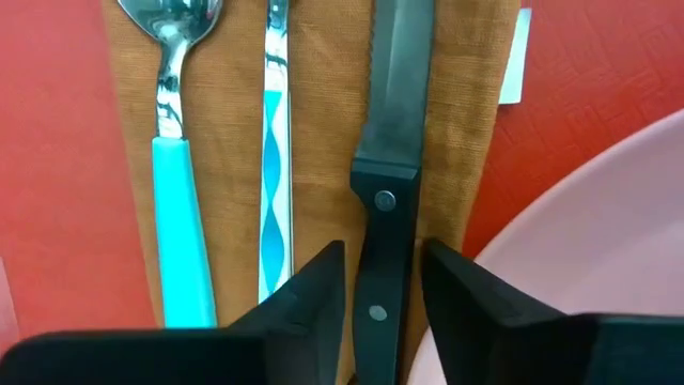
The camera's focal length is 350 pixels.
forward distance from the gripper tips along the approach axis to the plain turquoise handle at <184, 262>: 0.8 cm.
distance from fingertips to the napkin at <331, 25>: 6.7 cm.
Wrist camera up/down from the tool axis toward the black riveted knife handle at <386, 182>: Up.
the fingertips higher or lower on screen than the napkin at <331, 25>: Lower.
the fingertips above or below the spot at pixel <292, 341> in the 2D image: Above.
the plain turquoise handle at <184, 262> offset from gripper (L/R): 6.8 cm to the left.
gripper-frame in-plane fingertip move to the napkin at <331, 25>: 1.5 cm to the left, 6.5 cm up.
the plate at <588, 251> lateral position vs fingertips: 5.9 cm to the right.
